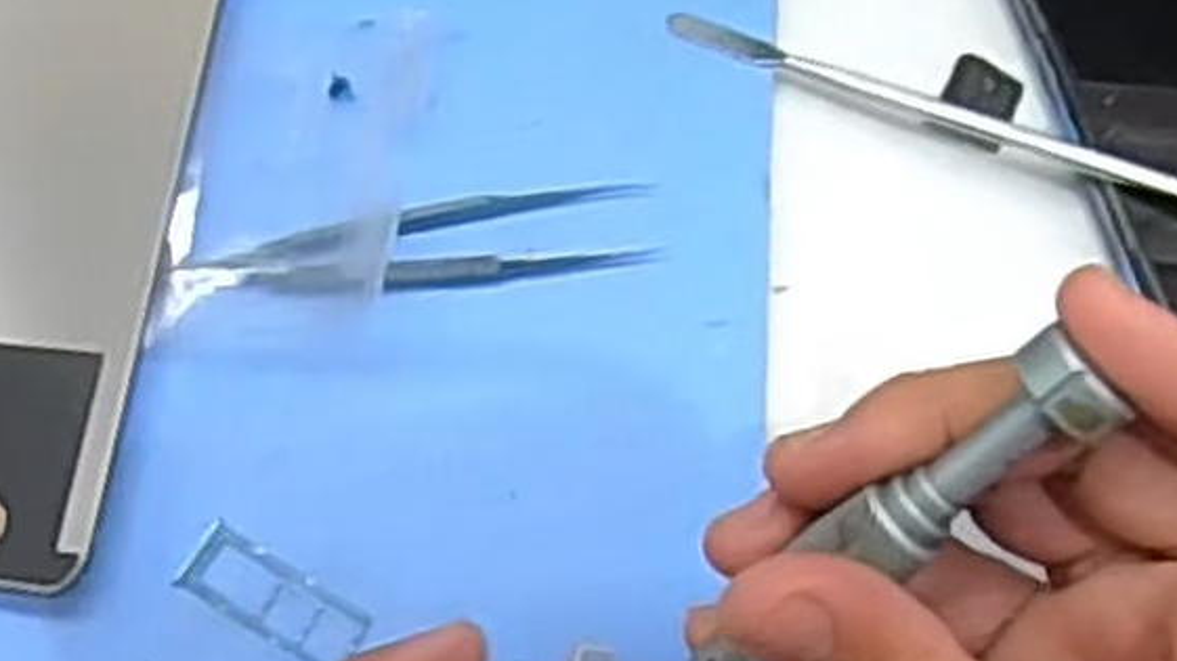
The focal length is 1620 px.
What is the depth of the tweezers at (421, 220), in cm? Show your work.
Edge pixels: (188, 282), (629, 186)
True size parallel to the image plane ≈ 9.8 cm
Apparent size = √((629 − 188)² + (282 − 186)²) = 451 px
Distance from the camera = focal length × true size ÷ apparent size = 1620 × 9.8 ÷ 451 = 35.2 cm
